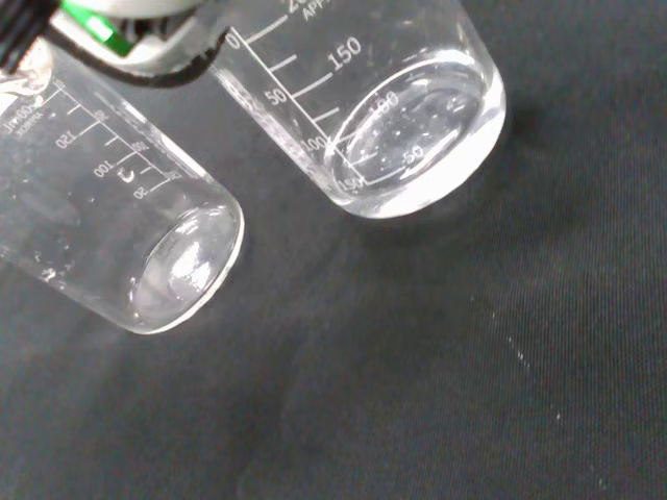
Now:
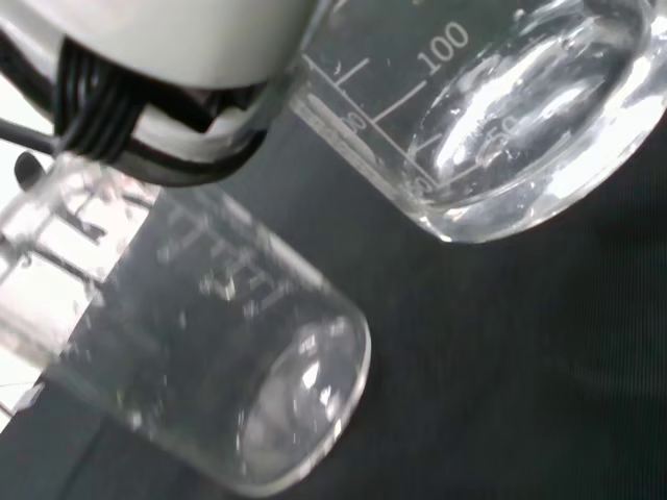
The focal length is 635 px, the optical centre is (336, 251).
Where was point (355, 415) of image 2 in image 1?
[229, 276]
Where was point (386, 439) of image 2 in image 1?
[250, 292]
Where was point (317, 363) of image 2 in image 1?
[198, 236]
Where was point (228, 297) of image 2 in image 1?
[125, 181]
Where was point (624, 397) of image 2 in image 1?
[405, 261]
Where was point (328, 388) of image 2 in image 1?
[207, 256]
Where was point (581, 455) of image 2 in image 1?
[374, 298]
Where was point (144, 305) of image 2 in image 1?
[54, 185]
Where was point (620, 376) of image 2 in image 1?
[405, 248]
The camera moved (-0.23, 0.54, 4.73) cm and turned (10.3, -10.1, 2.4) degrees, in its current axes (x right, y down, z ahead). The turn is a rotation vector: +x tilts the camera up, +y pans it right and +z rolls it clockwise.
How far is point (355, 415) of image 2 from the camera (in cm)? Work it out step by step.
Same point in image 1: (229, 276)
Lens distortion: small
Corrected for the turn = (229, 276) rotated by (-10.3, 10.1, -2.4) degrees = (345, 394)
Disparity in y = 394 − 415 = -21 px
Pixels from centre = 394 − 251 = 143 px
Depth = (focal length × move down − pixels from centre × move ahead) ÷ disparity = (635 × 0.54 − 143 × 4.73) ÷ (-21) = (342.9 − 676.39) ÷ (-21) = -333.49 ÷ (-21) = 15.9 cm
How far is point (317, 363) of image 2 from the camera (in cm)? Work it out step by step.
Same point in image 1: (198, 236)
Lens distortion: small
Corrected for the turn = (198, 236) rotated by (-10.3, 10.1, -2.4) degrees = (313, 354)
Disparity in y = 354 − 363 = -9 px, too small to triangulate
Estimated depth ≈ 16.9 cm
